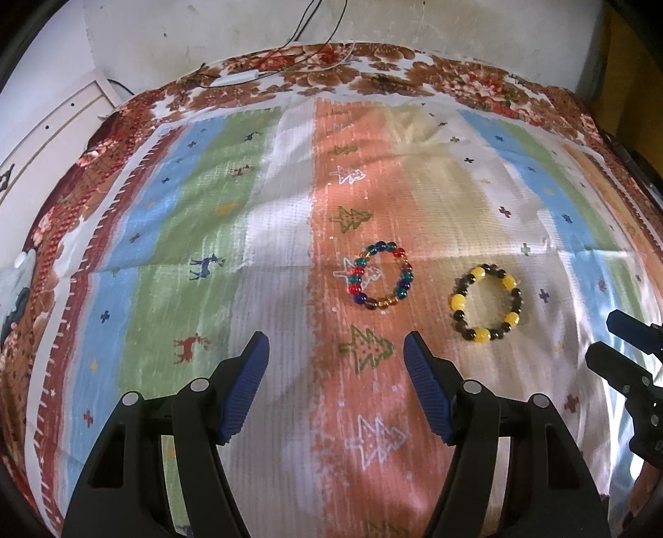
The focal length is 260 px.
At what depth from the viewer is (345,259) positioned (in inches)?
8.95

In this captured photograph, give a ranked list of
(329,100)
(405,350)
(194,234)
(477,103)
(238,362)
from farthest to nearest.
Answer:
(477,103) → (329,100) → (194,234) → (405,350) → (238,362)

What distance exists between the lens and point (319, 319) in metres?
0.195

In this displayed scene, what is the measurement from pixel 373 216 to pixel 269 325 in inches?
5.87

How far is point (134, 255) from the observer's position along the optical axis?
236mm

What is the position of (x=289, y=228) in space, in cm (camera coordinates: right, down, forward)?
(-4.1, -4.0, 24.8)

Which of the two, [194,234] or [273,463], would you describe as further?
[194,234]

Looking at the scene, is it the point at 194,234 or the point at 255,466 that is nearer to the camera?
the point at 255,466

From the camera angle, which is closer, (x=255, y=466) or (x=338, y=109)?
(x=255, y=466)

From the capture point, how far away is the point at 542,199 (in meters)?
0.268

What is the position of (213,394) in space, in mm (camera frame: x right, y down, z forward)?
(-38, 40, 69)

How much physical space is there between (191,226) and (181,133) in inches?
13.12

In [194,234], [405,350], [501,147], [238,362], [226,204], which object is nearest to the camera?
[238,362]

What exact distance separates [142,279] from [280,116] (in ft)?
1.170

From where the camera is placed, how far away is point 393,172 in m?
0.298

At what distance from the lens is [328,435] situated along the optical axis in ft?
0.468

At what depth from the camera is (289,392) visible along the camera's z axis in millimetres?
161

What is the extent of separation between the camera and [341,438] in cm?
14.2

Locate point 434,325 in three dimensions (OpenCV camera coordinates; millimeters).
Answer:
(82, 45, 189)

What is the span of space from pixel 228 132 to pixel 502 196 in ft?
1.482

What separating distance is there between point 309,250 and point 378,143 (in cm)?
21.8

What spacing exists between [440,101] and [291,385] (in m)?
0.616

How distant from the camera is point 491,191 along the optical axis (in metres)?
0.276
